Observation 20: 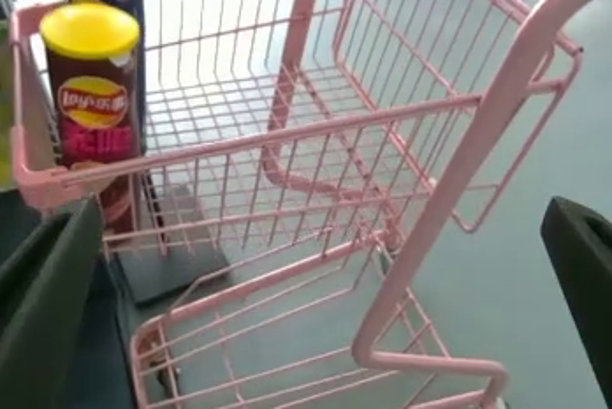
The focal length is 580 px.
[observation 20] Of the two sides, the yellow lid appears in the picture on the left.
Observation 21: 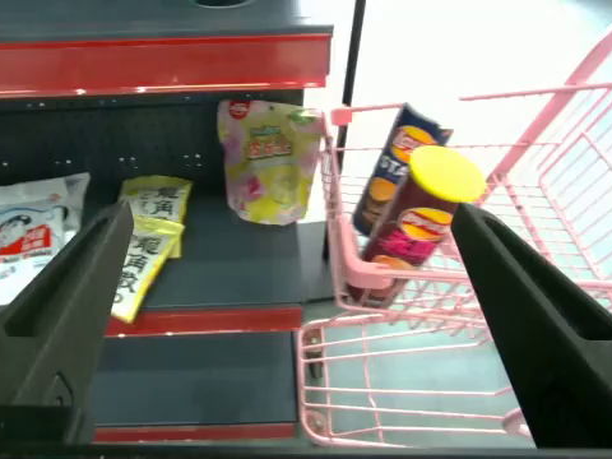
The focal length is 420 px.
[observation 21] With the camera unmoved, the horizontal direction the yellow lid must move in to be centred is left.
